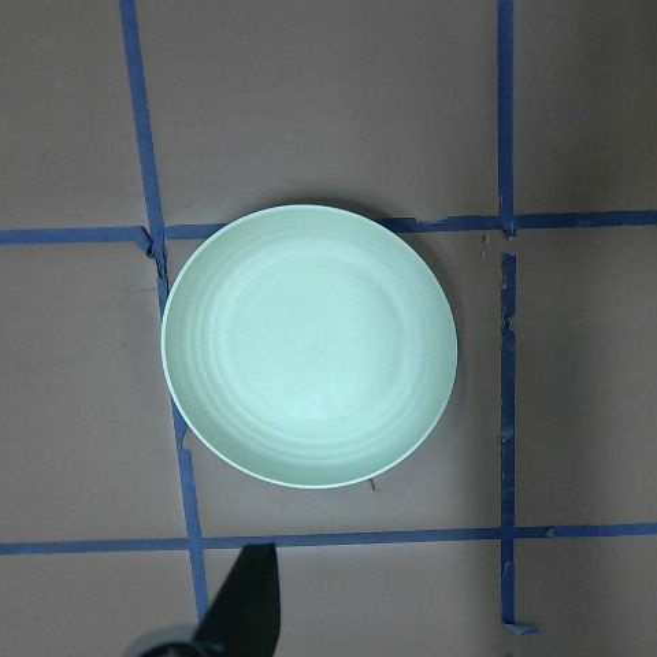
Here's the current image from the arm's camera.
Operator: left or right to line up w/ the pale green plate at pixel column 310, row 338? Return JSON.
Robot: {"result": "left"}
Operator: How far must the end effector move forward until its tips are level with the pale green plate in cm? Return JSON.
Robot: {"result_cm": 29.2}
